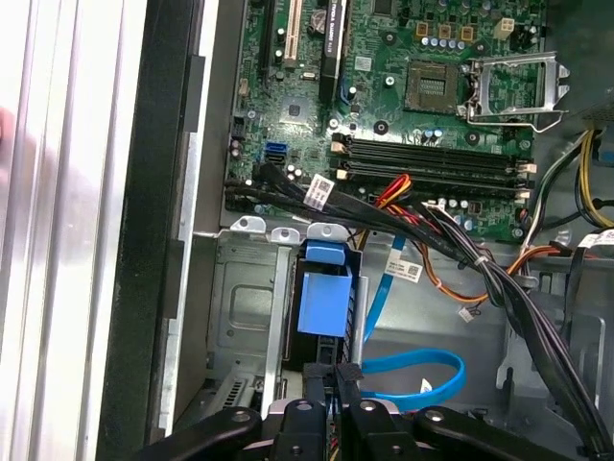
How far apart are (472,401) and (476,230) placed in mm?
147

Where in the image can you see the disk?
(323, 301)

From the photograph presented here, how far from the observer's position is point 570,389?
0.195 meters

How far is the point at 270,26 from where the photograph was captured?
0.304 meters

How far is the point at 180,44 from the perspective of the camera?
0.494 ft

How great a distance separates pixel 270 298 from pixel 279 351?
5.99 inches

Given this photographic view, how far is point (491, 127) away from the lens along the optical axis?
1.016ft

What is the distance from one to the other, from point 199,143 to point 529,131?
277 millimetres

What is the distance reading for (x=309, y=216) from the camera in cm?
24.7

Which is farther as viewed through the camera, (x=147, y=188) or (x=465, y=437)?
(x=147, y=188)

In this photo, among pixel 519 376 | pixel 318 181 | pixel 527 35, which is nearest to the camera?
pixel 318 181

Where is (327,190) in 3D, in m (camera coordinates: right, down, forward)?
(0.014, -0.027, 0.231)

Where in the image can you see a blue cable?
[413, 356]

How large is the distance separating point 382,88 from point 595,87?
0.147m

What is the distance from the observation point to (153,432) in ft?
0.499

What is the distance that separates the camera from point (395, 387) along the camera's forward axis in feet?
1.054

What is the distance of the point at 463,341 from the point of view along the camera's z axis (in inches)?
12.70

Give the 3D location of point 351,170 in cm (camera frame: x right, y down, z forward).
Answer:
(3.7, -5.0, 29.8)

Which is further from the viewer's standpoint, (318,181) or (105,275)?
(105,275)
